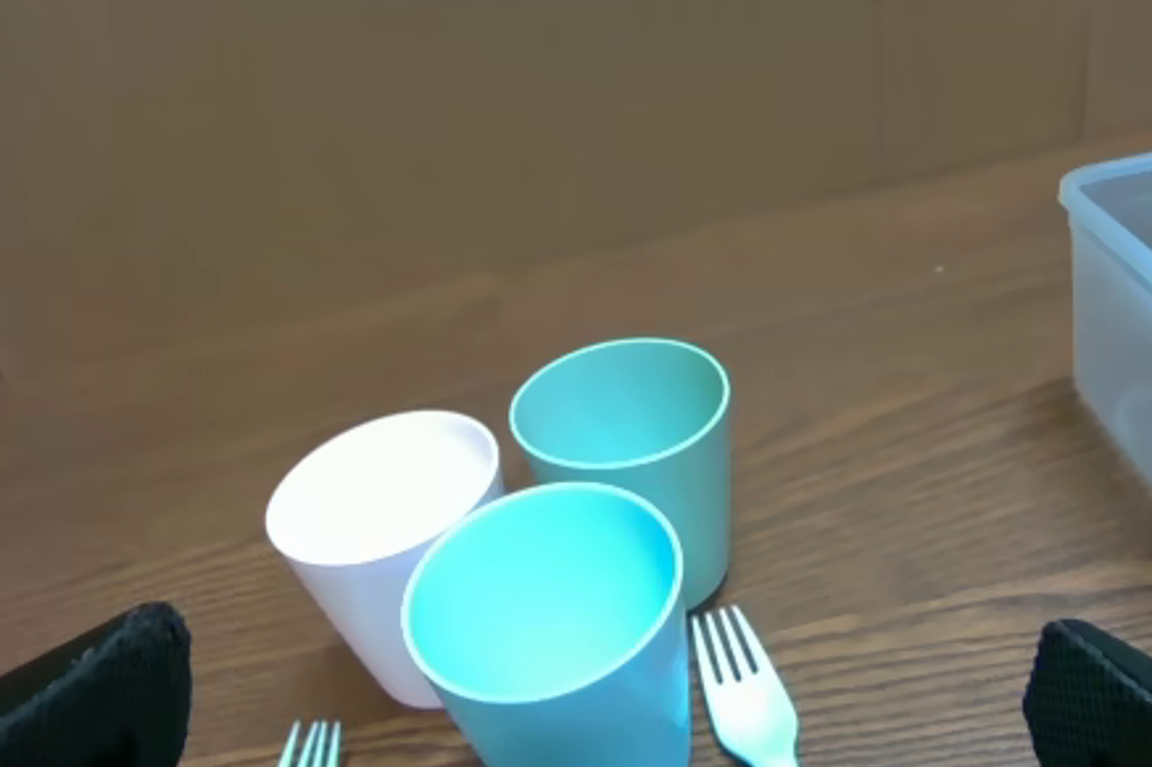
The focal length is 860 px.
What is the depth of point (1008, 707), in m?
0.258
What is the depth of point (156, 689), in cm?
8.9
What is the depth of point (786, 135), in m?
0.590
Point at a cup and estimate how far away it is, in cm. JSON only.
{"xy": [378, 491], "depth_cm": 30.2}
